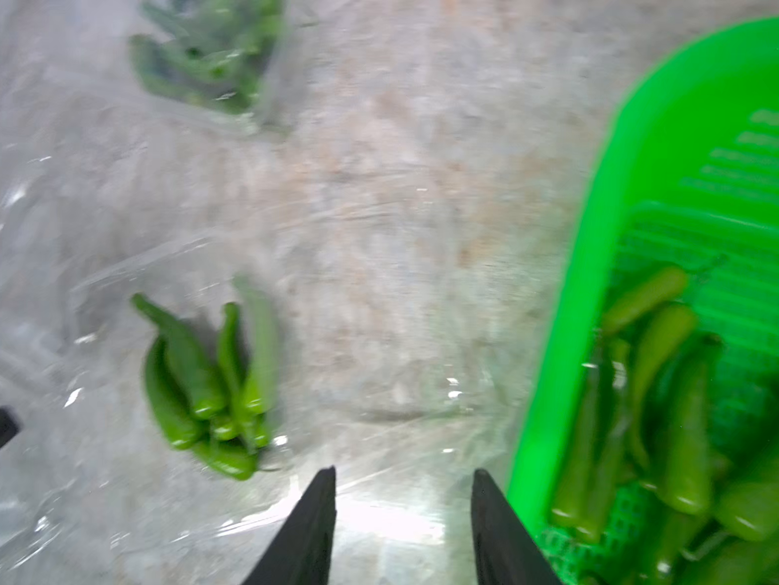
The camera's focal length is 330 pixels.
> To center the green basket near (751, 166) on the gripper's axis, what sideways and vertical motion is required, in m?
0.181m right, then 0.067m up
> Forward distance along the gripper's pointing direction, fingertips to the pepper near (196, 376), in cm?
12.6cm
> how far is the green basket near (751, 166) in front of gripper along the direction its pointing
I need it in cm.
12.8cm
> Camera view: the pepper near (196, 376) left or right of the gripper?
left
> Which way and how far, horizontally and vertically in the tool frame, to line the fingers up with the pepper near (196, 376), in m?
0.156m left, then 0.066m down
